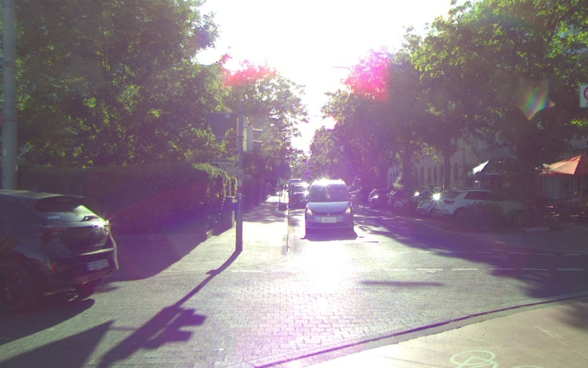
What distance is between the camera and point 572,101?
17714mm

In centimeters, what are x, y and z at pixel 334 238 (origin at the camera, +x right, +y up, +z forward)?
(119, -156, 1467)

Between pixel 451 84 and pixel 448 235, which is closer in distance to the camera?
pixel 448 235

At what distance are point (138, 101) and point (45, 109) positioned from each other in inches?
140

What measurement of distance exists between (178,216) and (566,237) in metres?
11.8

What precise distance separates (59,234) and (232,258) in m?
5.27

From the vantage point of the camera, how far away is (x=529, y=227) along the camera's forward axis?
1774 cm

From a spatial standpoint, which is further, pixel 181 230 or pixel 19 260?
pixel 181 230

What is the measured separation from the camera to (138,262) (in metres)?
10.1

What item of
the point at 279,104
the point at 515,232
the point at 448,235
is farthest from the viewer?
the point at 279,104

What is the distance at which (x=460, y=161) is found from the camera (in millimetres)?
49970

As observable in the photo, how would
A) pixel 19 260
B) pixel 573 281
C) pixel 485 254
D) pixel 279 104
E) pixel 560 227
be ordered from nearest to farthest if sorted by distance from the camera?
pixel 19 260 → pixel 573 281 → pixel 485 254 → pixel 560 227 → pixel 279 104

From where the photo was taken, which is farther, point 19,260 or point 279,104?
point 279,104

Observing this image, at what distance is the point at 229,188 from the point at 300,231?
3.30 meters

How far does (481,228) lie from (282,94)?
1365 inches

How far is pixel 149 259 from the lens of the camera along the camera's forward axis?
1044 cm

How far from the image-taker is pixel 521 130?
17596mm

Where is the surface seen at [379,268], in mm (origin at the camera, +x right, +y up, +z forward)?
(1589, -1524, 9248)

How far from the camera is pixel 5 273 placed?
19.7 feet

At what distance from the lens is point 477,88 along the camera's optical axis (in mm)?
19991

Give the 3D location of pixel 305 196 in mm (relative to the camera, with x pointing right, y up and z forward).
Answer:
(414, -447, 18599)

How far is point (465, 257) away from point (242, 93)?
43.5 meters

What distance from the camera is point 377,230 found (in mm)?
17246
